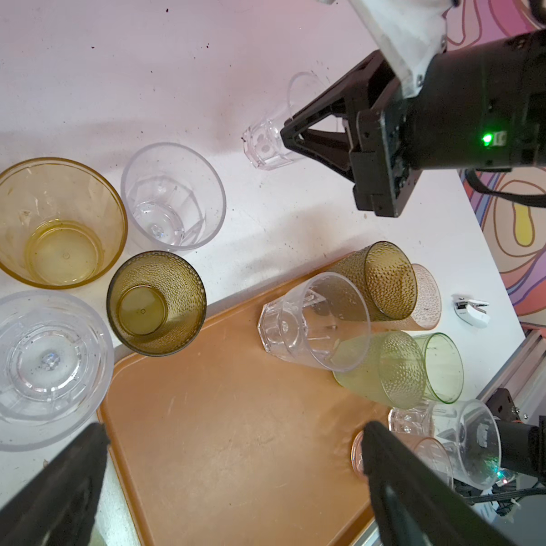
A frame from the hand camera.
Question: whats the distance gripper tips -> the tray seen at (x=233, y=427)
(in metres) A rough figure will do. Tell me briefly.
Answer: My estimate: 0.23 m.

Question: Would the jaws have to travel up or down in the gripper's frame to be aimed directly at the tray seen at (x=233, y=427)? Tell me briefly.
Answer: Shift down.

